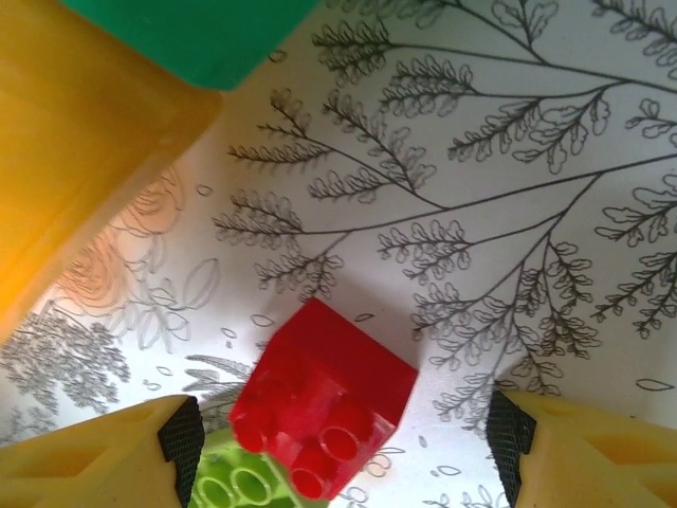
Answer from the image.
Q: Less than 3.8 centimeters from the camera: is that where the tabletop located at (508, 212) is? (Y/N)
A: N.
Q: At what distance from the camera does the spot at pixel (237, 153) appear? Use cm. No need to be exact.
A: 10 centimeters.
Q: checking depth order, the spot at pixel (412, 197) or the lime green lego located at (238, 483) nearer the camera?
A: The nearer one is the spot at pixel (412, 197).
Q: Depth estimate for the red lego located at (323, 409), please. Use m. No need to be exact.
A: That's 0.09 meters.
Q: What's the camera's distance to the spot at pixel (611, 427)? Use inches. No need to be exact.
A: Around 3 inches.
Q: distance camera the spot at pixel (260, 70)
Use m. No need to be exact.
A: 0.09 meters or so.
